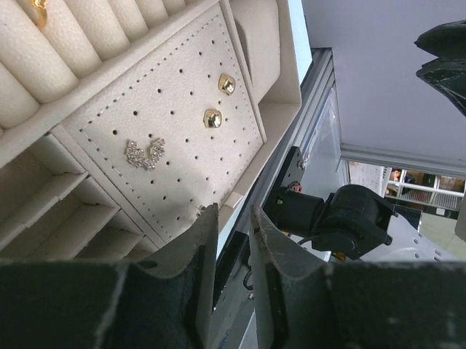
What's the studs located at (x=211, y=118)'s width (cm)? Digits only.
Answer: 1.0
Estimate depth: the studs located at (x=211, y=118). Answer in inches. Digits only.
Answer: 6.0
